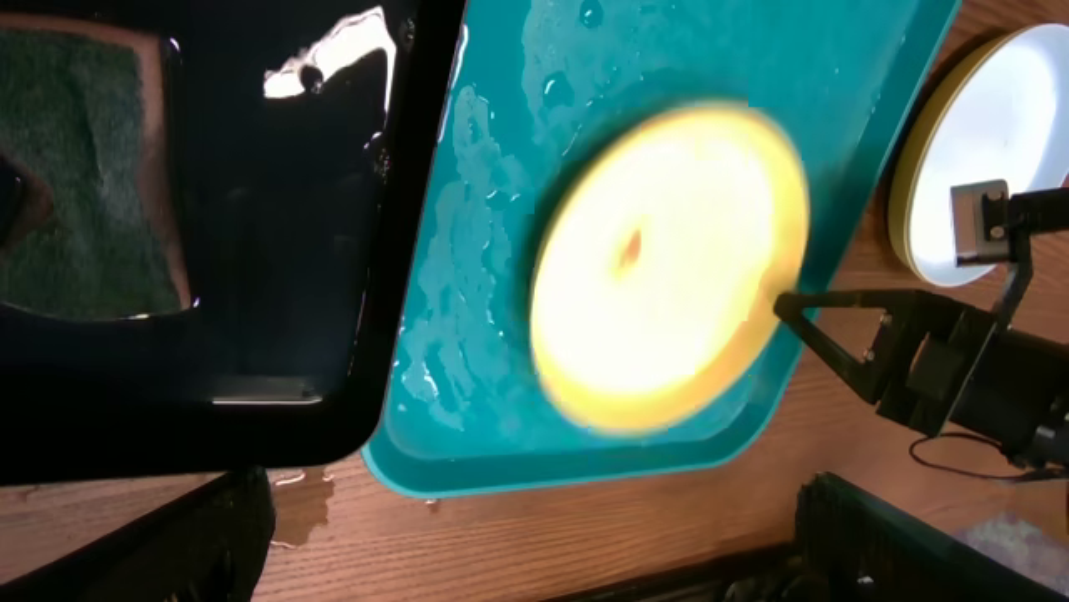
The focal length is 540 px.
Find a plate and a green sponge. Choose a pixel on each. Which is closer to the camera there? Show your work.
Plate: at (668, 266), depth: about 30.9 cm
Green sponge: at (84, 184), depth: about 16.7 cm
Compare the depths: 16.7 < 30.9
Answer: green sponge
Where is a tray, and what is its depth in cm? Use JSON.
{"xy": [486, 251], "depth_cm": 26.0}
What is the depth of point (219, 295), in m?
0.215
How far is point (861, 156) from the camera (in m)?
0.347
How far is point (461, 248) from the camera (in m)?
0.254
